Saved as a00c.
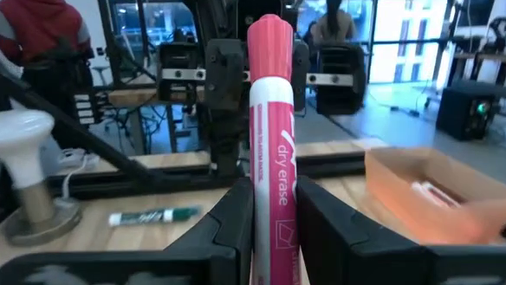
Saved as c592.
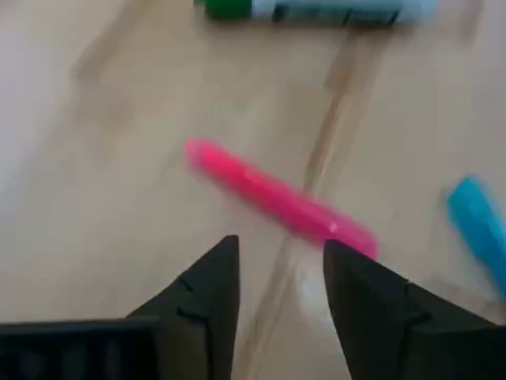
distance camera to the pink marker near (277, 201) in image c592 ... 13.9cm
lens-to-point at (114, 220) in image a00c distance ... 41.8cm
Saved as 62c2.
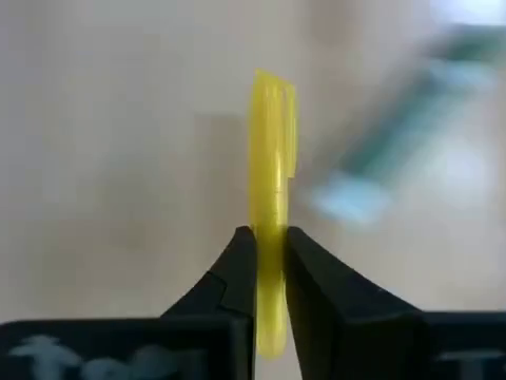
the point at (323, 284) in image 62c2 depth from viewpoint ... 7.1cm
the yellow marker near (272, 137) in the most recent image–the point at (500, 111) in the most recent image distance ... 14.8cm
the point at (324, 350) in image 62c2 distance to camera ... 6.8cm
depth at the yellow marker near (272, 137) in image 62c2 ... 10.8cm
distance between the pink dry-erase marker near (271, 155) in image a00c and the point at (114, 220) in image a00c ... 40.0cm
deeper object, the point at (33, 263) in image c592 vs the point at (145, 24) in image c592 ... the point at (145, 24) in image c592
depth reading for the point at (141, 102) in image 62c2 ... 13.4cm
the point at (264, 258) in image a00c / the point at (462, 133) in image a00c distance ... 341.5cm
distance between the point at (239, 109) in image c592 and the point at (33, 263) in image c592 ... 10.5cm
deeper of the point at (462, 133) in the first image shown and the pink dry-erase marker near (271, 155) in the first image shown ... the point at (462, 133) in the first image shown
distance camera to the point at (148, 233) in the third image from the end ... 40.5cm
